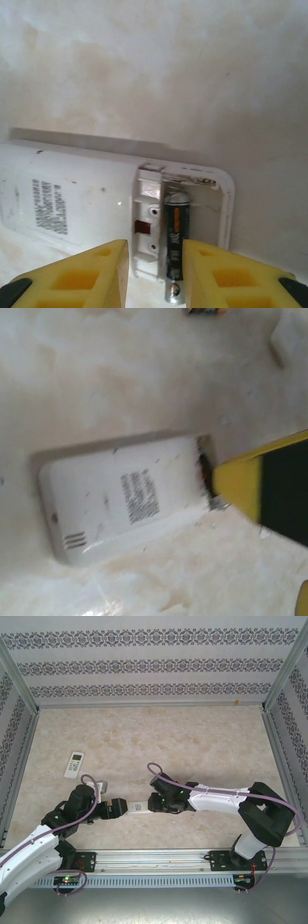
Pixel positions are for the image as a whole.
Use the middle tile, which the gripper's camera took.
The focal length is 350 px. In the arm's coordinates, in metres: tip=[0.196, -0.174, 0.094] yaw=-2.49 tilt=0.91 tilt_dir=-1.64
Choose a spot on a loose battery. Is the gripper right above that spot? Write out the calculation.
Loose battery: pixel (205, 308)
Where the gripper would land: (10, 568)
Error right in the image ≈ 0.130 m
Error up in the image ≈ 0.180 m
Image right, in the arm's axes = (cos(yaw), sin(yaw)) = (cos(-2.49), sin(-2.49)) = (-0.795, -0.606)
Image up, in the arm's axes = (-sin(yaw), cos(yaw)) = (0.606, -0.795)
Move = error right × image right + error up × image up = 0.130 × (-0.795, -0.606) + 0.180 × (0.606, -0.795) = (0.006, -0.222) m
New position = tip + move = (0.196, -0.174) + (0.006, -0.222) = (0.202, -0.396) m
Distance to move = √(0.006² + (-0.222)²) = 0.222 m
Lined up (within 0.02 m)? 0.222 ≥ 0.02, so no
